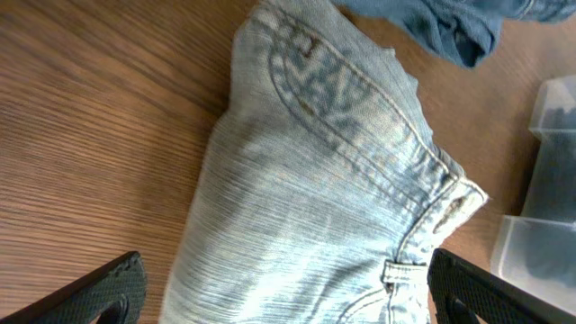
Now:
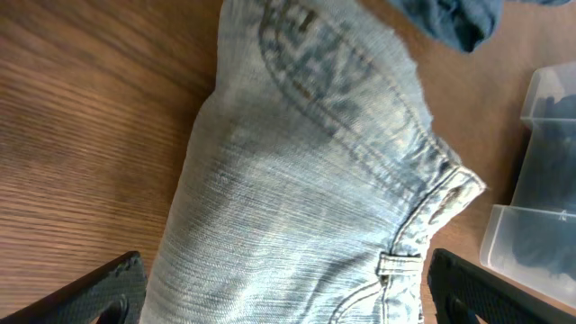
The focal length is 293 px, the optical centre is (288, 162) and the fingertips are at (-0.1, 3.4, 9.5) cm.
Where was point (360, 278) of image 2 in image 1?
[365, 284]
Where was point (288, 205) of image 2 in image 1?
[295, 213]
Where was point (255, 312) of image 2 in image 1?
[265, 313]
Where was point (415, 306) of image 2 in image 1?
[421, 315]
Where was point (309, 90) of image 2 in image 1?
[313, 108]
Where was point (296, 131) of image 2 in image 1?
[302, 146]
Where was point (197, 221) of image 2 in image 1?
[212, 227]
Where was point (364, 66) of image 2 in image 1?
[363, 86]
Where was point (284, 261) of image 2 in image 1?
[292, 265]
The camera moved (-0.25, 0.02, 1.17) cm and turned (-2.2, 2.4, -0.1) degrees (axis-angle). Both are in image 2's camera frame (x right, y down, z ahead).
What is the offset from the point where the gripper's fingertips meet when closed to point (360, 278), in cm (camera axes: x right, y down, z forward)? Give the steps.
In image 1: (365, 284)
Lens distortion: small
Without the rotation = (365, 284) rotated by (2.2, -2.4, 0.1) degrees = (351, 270)
Parallax in x = 351 - 360 = -9 px, too small to triangulate
Estimated depth ≈ 16.2 cm
Right of the camera = (x - centre x) · depth / focal length = (360 - 288) · 16.2 / 293 = 4.0 cm
Down from the camera = (y - centre y) · depth / focal length = (278 - 162) · 16.2 / 293 = 6.4 cm
From the fingertips = (right, down, depth) - fingertips = (4.0, 6.4, 16.2) - (-0.1, 3.4, 9.5) = (4.1, 3.0, 6.7) cm
Between the fingers? no
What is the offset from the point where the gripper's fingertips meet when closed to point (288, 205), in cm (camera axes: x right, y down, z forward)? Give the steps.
In image 1: (295, 213)
Lens distortion: small
Without the rotation = (295, 213) rotated by (2.2, -2.4, 0.1) degrees = (283, 201)
Parallax in x = 283 - 288 = -5 px, too small to triangulate
Estimated depth ≈ 11.8 cm
Right of the camera = (x - centre x) · depth / focal length = (288 - 288) · 11.8 / 293 = 0.0 cm
Down from the camera = (y - centre y) · depth / focal length = (205 - 162) · 11.8 / 293 = 1.7 cm
From the fingertips = (right, down, depth) - fingertips = (0.0, 1.7, 11.8) - (-0.1, 3.4, 9.5) = (0.1, -1.7, 2.3) cm
Between the fingers? no
